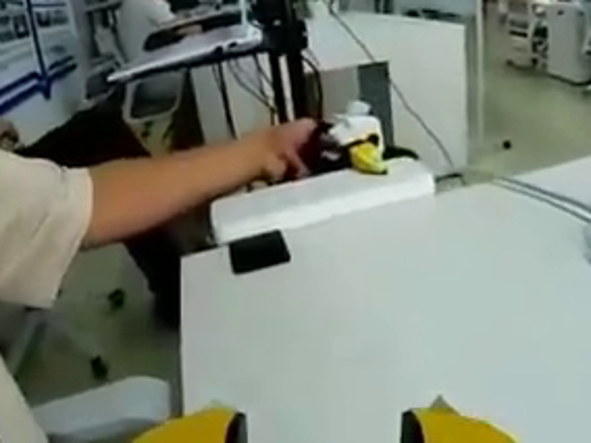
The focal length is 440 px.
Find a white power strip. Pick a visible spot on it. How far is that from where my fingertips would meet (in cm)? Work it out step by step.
Where the fingertips would meet: pixel (359, 394), depth ~ 12.8 cm
White power strip: pixel (313, 198), depth ~ 41.9 cm
Ahead = object depth - fingertip depth = 41.9 - 12.8 = 29.1 cm
Right of the fingertips ~ -2.1 cm
Down from the fingertips ~ -7.2 cm
Straight-line distance = sqrt(ahead**2 + right**2 + down**2) = sqrt(29.1**2 + (-2.1)**2 + (-7.2)**2) = 30.1 cm
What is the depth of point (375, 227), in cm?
38.7
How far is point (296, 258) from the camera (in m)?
0.357
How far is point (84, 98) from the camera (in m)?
3.470
